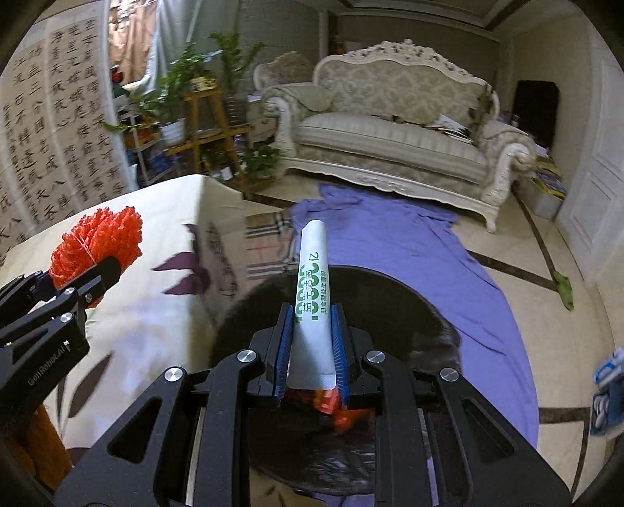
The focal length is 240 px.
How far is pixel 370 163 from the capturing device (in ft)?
4.717

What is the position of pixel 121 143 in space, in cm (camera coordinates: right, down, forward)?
(-98.4, -55.7, 85.0)

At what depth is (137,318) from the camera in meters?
0.172

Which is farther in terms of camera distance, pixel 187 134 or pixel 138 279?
pixel 187 134

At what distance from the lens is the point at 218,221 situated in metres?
0.438

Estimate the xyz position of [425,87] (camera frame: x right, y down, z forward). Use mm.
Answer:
(903, -1317, 1445)

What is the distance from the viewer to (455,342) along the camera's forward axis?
22.4cm

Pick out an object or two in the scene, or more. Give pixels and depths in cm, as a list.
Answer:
- purple cloth (410, 233): 125.0 cm
- round black bin (390, 304): 30.1 cm
- pale tiled floor (503, 242): 121.1 cm

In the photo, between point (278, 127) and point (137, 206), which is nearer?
point (137, 206)

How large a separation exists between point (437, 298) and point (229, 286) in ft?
2.816

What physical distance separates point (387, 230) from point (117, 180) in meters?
1.497

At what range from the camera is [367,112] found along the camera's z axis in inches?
67.72

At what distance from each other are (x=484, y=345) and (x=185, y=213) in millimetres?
1057

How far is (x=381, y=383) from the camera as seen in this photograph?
2.61 inches

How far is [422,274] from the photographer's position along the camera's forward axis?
1027 millimetres

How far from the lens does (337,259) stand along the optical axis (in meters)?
1.113

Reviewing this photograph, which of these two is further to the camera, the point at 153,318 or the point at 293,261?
the point at 293,261

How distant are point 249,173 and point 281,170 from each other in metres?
0.276
